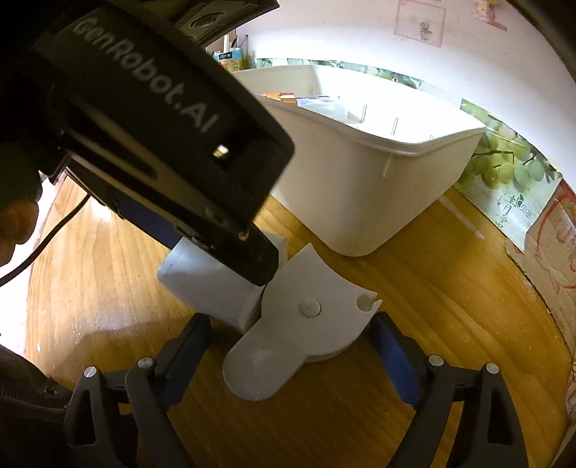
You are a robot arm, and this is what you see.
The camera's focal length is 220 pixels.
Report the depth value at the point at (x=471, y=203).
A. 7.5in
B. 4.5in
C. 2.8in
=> A.
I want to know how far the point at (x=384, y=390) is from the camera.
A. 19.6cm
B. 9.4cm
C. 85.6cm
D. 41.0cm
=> B.
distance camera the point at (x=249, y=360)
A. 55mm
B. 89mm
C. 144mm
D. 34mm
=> B.
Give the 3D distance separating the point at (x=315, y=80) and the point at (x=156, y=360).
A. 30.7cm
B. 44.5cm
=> B.
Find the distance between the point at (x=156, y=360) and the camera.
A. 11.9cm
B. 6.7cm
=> B.
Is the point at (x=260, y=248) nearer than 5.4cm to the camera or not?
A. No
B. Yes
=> A.
